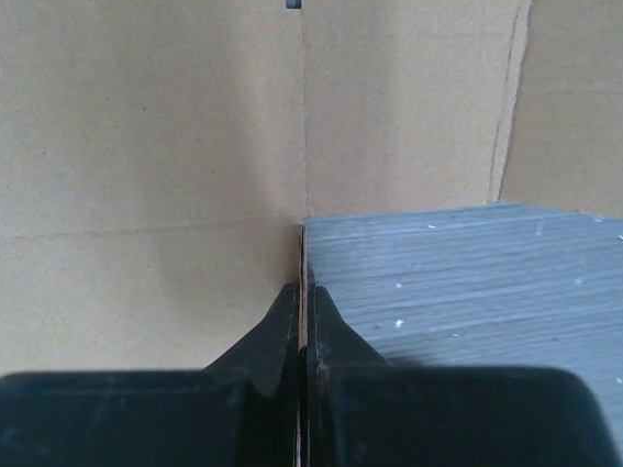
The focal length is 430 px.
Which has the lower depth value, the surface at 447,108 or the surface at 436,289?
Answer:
the surface at 447,108
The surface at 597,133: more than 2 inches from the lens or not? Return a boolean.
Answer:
true
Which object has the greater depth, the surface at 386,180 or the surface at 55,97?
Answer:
the surface at 386,180
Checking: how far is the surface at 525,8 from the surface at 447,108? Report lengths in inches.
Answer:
roughly 1.3 inches
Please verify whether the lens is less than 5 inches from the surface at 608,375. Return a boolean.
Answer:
false
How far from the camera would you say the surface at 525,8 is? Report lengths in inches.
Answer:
roughly 4.9 inches
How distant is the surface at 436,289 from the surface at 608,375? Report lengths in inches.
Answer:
roughly 4.3 inches
